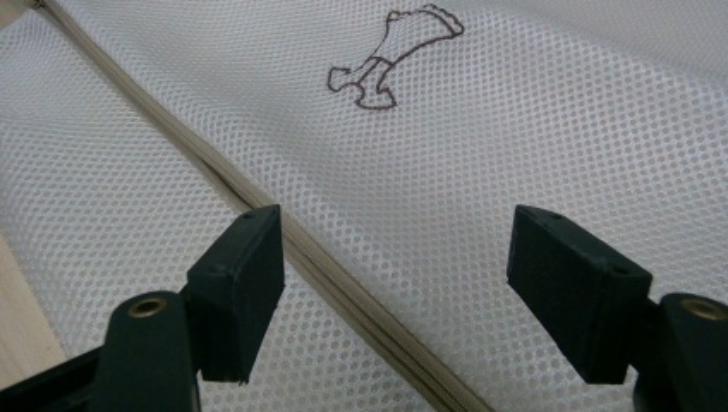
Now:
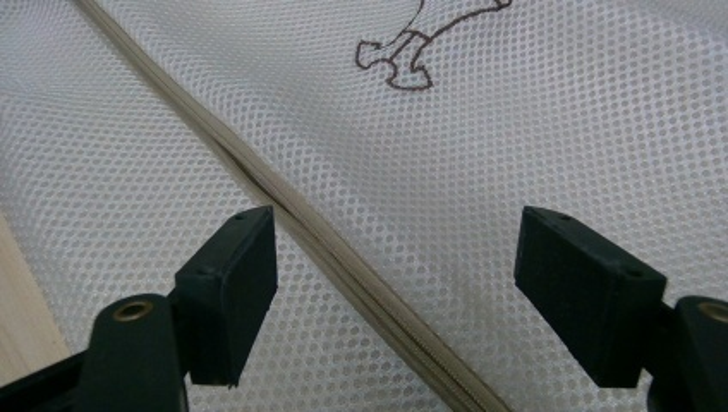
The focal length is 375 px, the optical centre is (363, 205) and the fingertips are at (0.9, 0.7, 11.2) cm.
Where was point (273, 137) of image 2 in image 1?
[253, 154]
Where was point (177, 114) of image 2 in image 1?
[164, 135]
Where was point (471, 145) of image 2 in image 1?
[431, 156]
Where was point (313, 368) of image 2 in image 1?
[300, 368]
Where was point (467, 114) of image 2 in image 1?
[428, 129]
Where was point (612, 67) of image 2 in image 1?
[552, 86]
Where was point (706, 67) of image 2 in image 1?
[639, 89]
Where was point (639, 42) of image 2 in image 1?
[573, 63]
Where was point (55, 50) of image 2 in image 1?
[50, 81]
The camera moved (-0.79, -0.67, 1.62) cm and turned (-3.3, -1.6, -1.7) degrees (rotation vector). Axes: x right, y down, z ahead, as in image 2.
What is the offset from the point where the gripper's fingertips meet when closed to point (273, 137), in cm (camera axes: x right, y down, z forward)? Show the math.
In image 1: (253, 154)
Lens distortion: small
With the camera's turn undone = (253, 154) rotated by (3.3, 1.6, 1.7) degrees = (265, 129)
Disparity in x = 265 - 273 = -8 px, too small to triangulate
Depth by eye ≈ 15.8 cm
Right of the camera = (x - centre x) · depth / focal length = (273 - 363) · 15.8 / 375 = -3.8 cm
Down from the camera = (y - centre y) · depth / focal length = (137 - 205) · 15.8 / 375 = -2.9 cm
From the fingertips = (right, down, depth) - fingertips = (-3.8, -2.9, 15.8) - (0.9, 0.7, 11.2) = (-4.7, -3.6, 4.6) cm
Would the fingertips close on that exact spot? no
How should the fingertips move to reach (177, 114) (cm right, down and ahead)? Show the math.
In image 1: (164, 135)
Lens distortion: small
With the camera's turn undone = (164, 135) rotated by (3.3, 1.6, 1.7) degrees = (177, 108)
Disparity in y = 108 - 114 = -6 px, too small to triangulate
Depth by eye ≈ 17.4 cm
Right of the camera = (x - centre x) · depth / focal length = (177 - 363) · 17.4 / 375 = -8.6 cm
Down from the camera = (y - centre y) · depth / focal length = (114 - 205) · 17.4 / 375 = -4.2 cm
From the fingertips = (right, down, depth) - fingertips = (-8.6, -4.2, 17.4) - (0.9, 0.7, 11.2) = (-9.5, -4.9, 6.2) cm
Would the fingertips close on that exact spot? no
